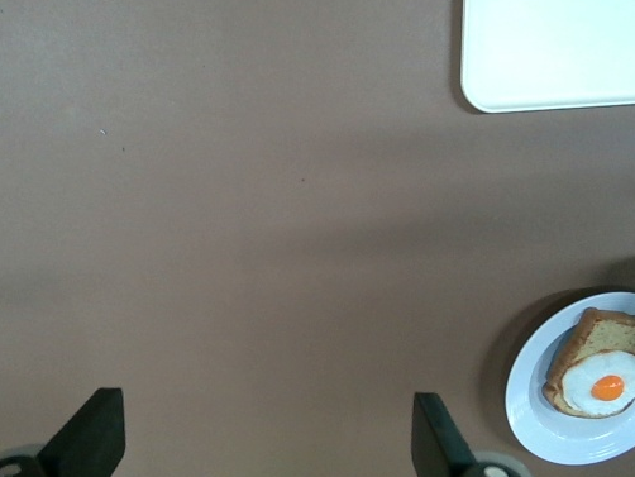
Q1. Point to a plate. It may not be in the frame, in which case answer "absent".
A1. (535, 404)

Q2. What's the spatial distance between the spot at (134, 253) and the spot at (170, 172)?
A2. ~3 in

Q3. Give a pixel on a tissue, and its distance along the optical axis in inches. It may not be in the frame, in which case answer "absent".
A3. absent

